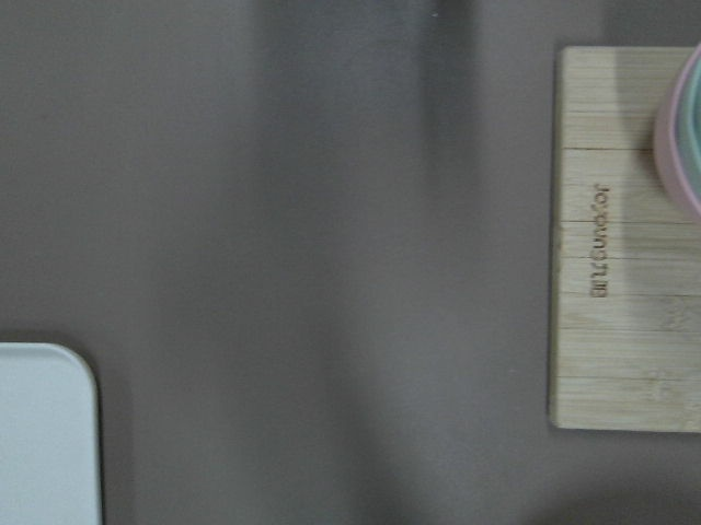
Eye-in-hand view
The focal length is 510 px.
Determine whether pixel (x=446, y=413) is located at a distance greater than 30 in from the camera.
no
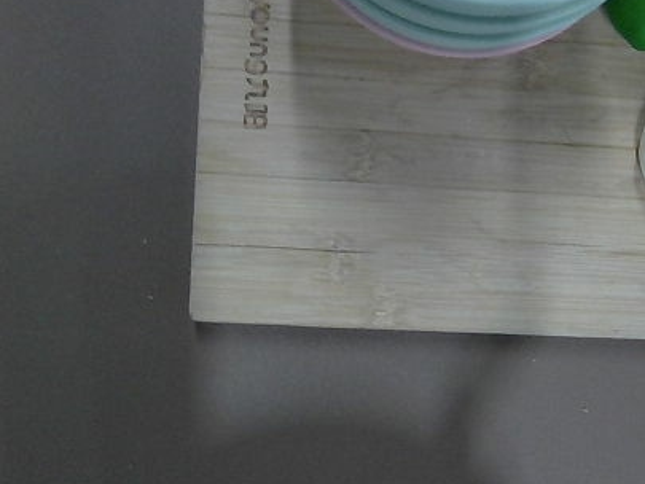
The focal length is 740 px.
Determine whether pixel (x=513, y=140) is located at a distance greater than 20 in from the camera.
no
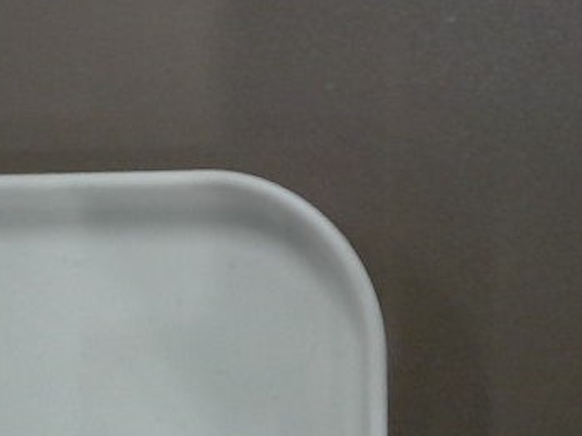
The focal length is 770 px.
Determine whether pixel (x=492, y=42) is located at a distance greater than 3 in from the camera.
yes
